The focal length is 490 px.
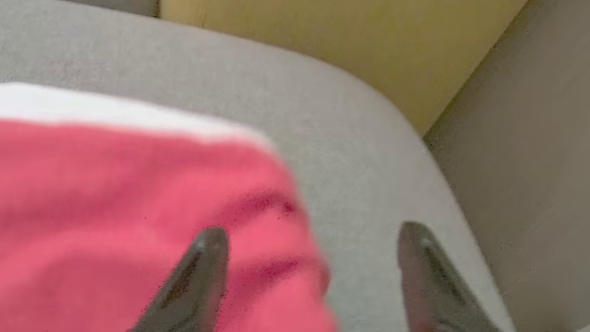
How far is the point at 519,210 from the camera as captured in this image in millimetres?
485

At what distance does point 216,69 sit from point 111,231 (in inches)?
5.52

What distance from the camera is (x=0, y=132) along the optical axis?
0.652 ft

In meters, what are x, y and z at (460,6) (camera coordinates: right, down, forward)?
(0.139, -0.133, 0.423)

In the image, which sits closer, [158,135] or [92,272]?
[92,272]

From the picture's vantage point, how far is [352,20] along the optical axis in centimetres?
41.3

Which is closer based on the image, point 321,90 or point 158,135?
point 158,135

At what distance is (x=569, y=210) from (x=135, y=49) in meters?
0.381

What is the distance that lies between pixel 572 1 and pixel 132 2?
385 millimetres

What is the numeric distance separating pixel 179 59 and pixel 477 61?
11.92 inches

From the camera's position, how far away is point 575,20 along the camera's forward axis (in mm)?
437

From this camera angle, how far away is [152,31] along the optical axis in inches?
12.06

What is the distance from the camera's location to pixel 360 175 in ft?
0.908

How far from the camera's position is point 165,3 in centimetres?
45.8

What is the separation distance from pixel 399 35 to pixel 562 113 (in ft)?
0.543

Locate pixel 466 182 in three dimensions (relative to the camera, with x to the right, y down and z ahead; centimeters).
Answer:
(19.2, 1.8, 55.3)

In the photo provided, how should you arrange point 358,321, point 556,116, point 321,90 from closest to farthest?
point 358,321 < point 321,90 < point 556,116

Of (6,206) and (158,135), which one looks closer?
(6,206)

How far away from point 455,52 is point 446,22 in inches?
1.47

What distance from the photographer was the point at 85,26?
28.6 centimetres

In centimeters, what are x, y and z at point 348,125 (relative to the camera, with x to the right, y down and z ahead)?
(3.3, -2.4, 30.9)

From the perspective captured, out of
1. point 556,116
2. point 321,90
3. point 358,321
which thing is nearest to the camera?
point 358,321

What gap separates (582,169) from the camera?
42.5cm
